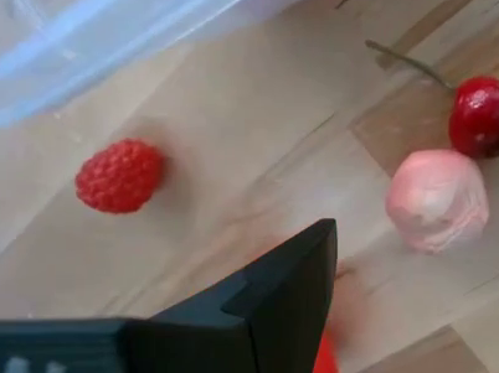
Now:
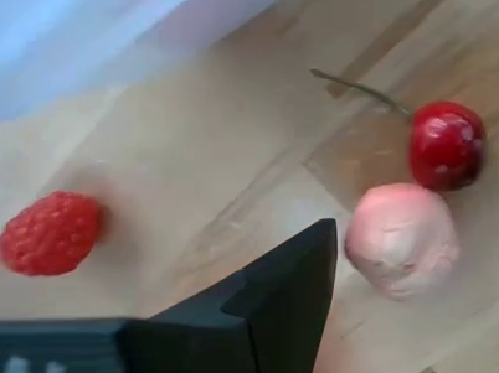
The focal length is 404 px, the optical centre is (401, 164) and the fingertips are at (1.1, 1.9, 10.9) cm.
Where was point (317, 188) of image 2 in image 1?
[360, 152]
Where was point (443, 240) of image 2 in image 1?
[476, 201]
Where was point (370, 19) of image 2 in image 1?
out of view
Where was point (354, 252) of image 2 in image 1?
[396, 206]
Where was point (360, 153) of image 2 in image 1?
[404, 120]
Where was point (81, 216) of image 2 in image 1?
[146, 162]
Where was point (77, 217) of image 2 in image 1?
[143, 163]
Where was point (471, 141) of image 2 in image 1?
out of view
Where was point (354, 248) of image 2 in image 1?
[396, 203]
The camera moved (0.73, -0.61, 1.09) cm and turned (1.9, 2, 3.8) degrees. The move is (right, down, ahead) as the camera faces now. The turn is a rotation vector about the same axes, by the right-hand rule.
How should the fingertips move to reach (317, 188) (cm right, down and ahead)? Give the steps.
Same point in image 1: (360, 152)
Lens distortion: small
Corrected for the turn = (360, 152) rotated by (-1.9, -2, -3.8) degrees = (345, 169)
Parallax in x = 345 - 317 = 28 px
Pixels from centre = 345 - 401 = -56 px
Depth = (focal length * move right - pixels from centre * move ahead) / parallax = (404 * 0.73 - (-56) * 1.09) / 28 = (294.92 - (-61.04)) / 28 = 355.96 / 28 = 12.7 cm
Right of the camera = (x - centre x) * depth / focal length = (317 - 401) * 12.7 / 404 = -2.6 cm
Down from the camera = (y - centre y) * depth / focal length = (188 - 164) * 12.7 / 404 = 0.8 cm
From the fingertips = (right, down, depth) - fingertips = (-2.6, 0.8, 12.7) - (1.1, 1.9, 10.9) = (-3.7, -1.1, 1.8) cm
Between the fingers? no
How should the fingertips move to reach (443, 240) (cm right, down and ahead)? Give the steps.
Same point in image 1: (476, 201)
Lens distortion: small
Corrected for the turn = (476, 201) rotated by (-1.9, -2, -3.8) degrees = (464, 210)
Parallax in y = 210 - 240 = -30 px
Pixels from centre = 210 - 164 = 46 px
Depth = (focal length * move down - pixels from centre * move ahead) / parallax = (404 * (-0.61) - 46 * 1.09) / (-30) = (-246.44 - 50.14) / (-30) = -296.58 / (-30) = 9.9 cm
Right of the camera = (x - centre x) * depth / focal length = (443 - 401) * 9.9 / 404 = 1.0 cm
Down from the camera = (y - centre y) * depth / focal length = (240 - 164) * 9.9 / 404 = 1.9 cm
From the fingertips = (right, down, depth) - fingertips = (1.0, 1.9, 9.9) - (1.1, 1.9, 10.9) = (-0.1, 0.0, -1.0) cm
Between the fingers? yes
